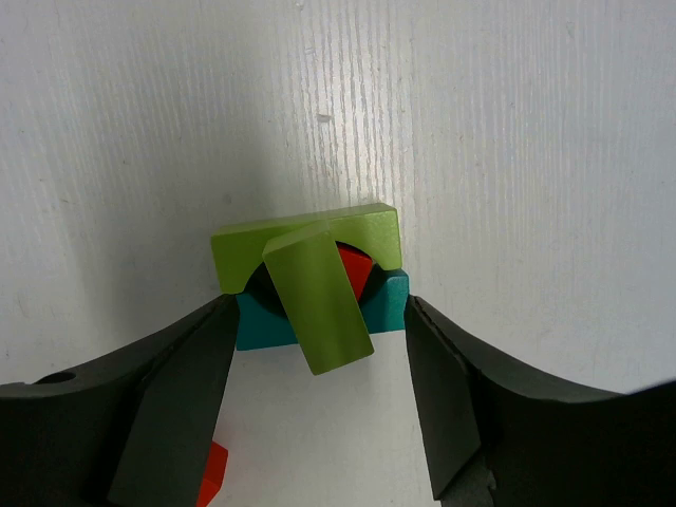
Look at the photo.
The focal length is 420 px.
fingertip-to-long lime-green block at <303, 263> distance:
1.7 cm
